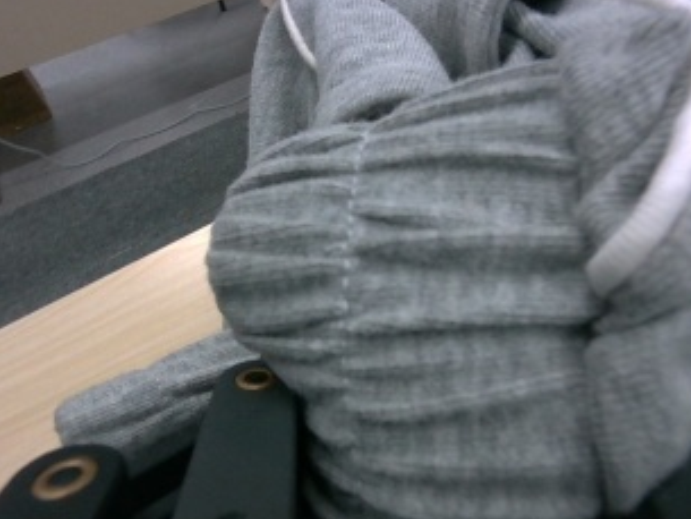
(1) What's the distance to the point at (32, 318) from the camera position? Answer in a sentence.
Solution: It's about 43.8 cm away.
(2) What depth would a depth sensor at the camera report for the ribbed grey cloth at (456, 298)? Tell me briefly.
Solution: Approximately 6.2 cm.
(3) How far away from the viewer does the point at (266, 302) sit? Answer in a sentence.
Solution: I'd estimate 7.4 cm.
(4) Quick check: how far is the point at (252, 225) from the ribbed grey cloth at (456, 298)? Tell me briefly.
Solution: 3.3 cm or so.
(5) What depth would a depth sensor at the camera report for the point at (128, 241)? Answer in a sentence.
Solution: I'd say 138.8 cm.
